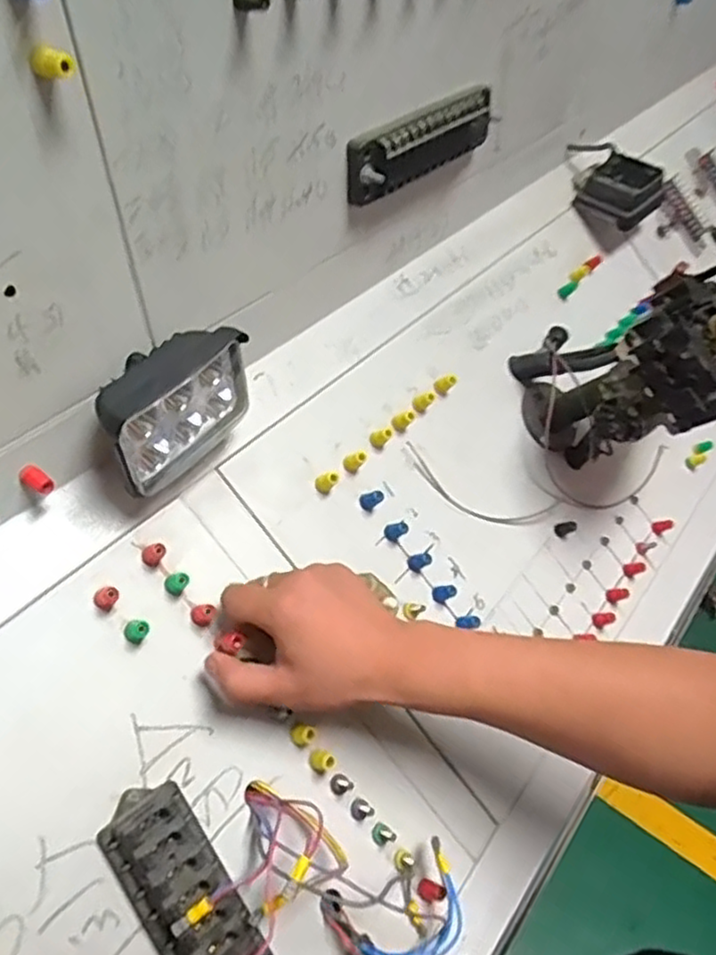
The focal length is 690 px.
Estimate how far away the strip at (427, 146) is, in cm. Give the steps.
Edges: (347, 178), (490, 112)
Actual size ~ 13.3 cm
Apparent size = sqrt((490 - 347)**2 + (178 - 112)**2) = 157 px
Depth = focal length * actual size / apparent size = 690 * 13.3 / 157 = 58.5 cm
